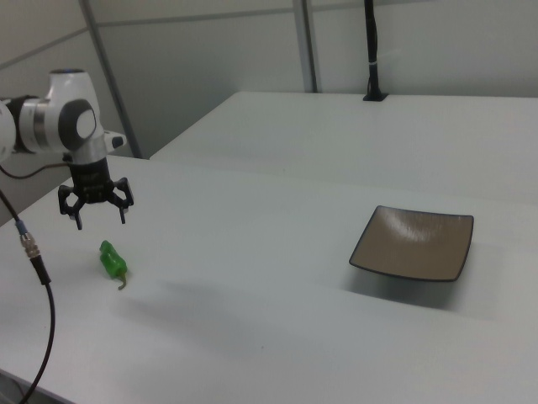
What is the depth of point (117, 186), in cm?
110.9
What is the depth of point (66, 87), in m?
0.94
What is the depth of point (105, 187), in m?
1.10
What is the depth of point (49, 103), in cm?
90.8
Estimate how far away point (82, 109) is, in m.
0.93
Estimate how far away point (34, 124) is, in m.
0.89
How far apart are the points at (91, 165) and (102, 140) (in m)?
0.06
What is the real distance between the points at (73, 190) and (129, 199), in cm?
11.6
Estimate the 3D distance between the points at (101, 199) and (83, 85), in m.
0.26
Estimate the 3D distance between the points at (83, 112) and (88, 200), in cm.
24.2
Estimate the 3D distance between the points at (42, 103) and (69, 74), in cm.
8.0
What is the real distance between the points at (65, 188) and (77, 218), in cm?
7.3
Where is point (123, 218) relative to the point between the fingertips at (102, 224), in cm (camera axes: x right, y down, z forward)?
5.0, -1.4, -0.8
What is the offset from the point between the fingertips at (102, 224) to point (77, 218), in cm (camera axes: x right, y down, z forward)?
-4.3, -1.4, -3.2
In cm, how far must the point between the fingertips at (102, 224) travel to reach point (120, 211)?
5.7
